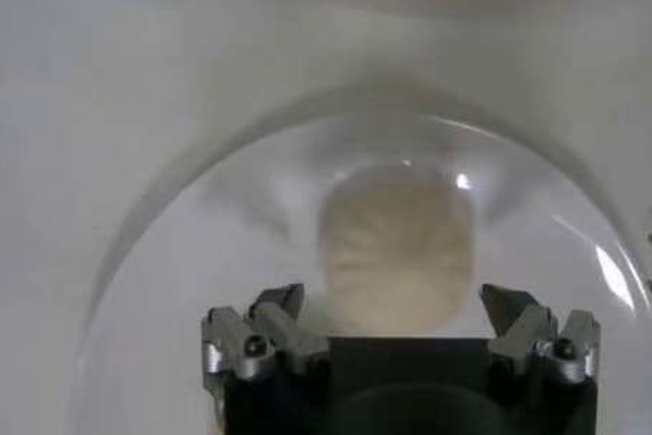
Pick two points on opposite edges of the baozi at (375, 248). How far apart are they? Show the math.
Real span ≈ 8.6 cm
Edge pixels: (318, 248), (472, 248)
Span in the image = 472 − 318 = 154 px
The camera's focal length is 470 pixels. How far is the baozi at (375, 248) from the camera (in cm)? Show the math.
Depth = focal length × real span / span in the image = 470 × 8.6 / 154 = 26.2 cm
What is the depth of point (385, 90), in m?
0.27
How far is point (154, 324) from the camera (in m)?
0.23
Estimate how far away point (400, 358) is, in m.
0.15
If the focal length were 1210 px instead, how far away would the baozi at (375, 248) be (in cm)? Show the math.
Depth = focal length × real span / span in the image = 1210 × 8.6 / 154 = 67.6 cm
